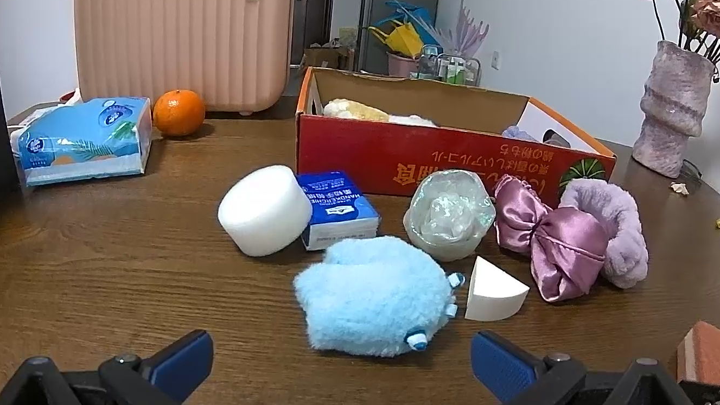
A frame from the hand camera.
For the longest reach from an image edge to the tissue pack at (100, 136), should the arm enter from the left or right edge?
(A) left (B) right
B
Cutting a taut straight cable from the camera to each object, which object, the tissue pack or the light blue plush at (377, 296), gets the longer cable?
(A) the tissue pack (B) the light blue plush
A
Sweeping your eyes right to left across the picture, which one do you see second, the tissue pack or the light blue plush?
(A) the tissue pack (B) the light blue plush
A
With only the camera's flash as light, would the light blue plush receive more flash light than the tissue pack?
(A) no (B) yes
B
